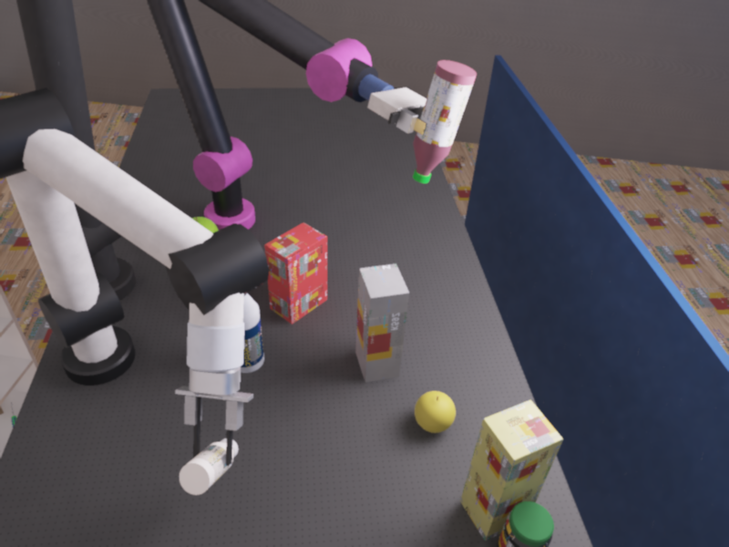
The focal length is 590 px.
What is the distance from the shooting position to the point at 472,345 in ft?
3.748

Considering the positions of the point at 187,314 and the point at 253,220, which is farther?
the point at 253,220

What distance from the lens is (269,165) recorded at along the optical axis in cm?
162.9

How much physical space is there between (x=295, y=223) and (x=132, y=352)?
0.509 meters

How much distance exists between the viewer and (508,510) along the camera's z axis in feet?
2.674

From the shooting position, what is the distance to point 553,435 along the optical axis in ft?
2.451

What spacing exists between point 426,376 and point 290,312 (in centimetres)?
28.7

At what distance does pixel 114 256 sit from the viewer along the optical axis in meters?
1.181

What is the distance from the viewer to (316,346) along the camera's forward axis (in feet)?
3.691

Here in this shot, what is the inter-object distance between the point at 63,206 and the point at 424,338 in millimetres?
664

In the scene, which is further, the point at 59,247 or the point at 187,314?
the point at 187,314

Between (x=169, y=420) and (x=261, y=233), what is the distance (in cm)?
53.3

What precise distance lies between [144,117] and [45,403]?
1.085 m

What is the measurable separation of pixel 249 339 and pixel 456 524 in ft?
1.462

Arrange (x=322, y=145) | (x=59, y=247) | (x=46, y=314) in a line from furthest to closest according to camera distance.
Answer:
(x=322, y=145)
(x=46, y=314)
(x=59, y=247)

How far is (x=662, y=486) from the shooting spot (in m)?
1.167

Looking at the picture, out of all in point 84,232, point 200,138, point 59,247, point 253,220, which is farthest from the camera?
point 253,220

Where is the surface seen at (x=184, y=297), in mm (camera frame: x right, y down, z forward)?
(-236, 32, 779)

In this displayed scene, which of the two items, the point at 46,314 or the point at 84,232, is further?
the point at 84,232

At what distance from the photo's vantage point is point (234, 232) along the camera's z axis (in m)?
0.774

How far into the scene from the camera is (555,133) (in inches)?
63.20

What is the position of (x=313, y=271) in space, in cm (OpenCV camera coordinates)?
(-9.7, -0.4, 114.1)

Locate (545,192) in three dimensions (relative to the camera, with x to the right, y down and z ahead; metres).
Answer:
(0.509, -0.227, 1.669)
